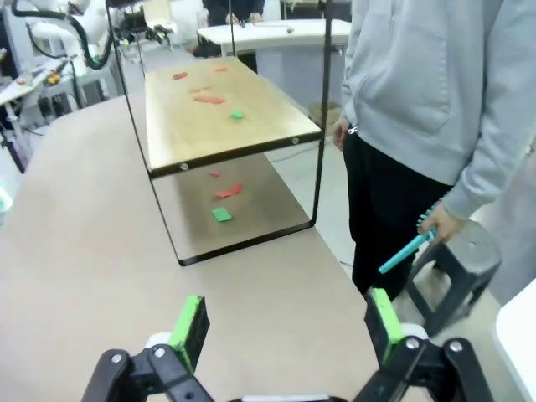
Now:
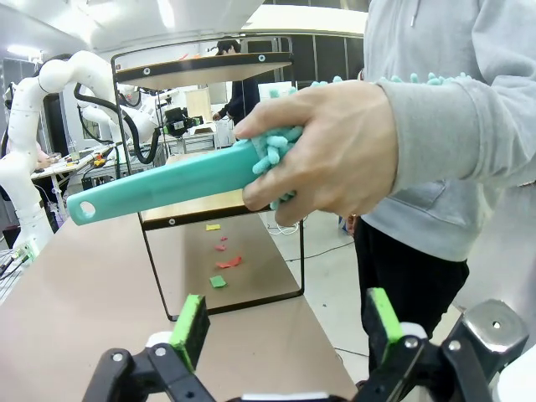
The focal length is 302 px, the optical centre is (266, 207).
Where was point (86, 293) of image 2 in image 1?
[77, 244]
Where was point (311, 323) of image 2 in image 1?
[327, 258]
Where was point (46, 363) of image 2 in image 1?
[58, 341]
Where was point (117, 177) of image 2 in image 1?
[75, 92]
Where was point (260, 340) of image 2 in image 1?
[282, 280]
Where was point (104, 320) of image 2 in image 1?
[106, 275]
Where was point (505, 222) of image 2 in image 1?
hidden
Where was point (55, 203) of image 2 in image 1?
[11, 130]
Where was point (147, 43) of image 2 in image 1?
out of view
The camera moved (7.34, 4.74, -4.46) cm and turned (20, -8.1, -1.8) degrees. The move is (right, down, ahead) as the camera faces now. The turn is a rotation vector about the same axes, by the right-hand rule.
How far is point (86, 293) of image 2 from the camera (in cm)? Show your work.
Same point in image 1: (77, 244)
Lens distortion: too large to triangulate
Depth by eye ≈ 47.7 cm
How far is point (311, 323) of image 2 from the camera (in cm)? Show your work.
Same point in image 1: (327, 258)
Lens distortion: too large to triangulate
Depth by eye ≈ 38.8 cm
